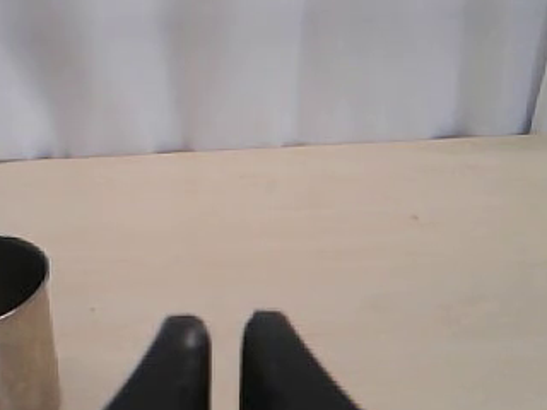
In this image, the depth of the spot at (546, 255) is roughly 585 millimetres.
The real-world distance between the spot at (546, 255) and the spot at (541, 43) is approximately 226 millimetres.
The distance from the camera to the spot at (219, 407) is 436 millimetres.
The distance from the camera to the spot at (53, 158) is 707 millimetres.
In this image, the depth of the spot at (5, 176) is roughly 675 millimetres.
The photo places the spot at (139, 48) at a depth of 674 millimetres.
